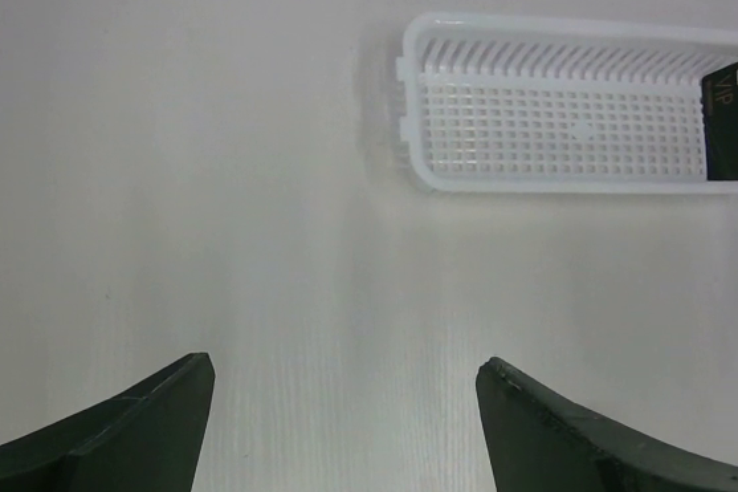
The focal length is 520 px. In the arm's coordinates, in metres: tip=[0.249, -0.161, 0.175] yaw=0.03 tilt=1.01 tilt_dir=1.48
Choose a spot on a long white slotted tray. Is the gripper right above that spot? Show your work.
Long white slotted tray: pixel (524, 105)
Where the gripper would land: (291, 371)
Offset right in the image ≈ 0.151 m
Offset up in the image ≈ 0.176 m
Image right, in the arm's axes = (cos(yaw), sin(yaw)) = (cos(0.03), sin(0.03)) = (1.000, 0.030)
Image up, in the arm's axes = (-sin(yaw), cos(yaw)) = (-0.030, 1.000)
Move = offset right · image right + offset up · image up = 0.151 · (1.000, 0.030) + 0.176 · (-0.030, 1.000) = (0.146, 0.181) m
Goal = tip + move = (0.249, -0.161) + (0.146, 0.181) = (0.395, 0.020) m
Distance to move = √(0.146² + 0.181²) = 0.233 m
Lined up (within 0.02 m)? 0.233 ≥ 0.02, so no
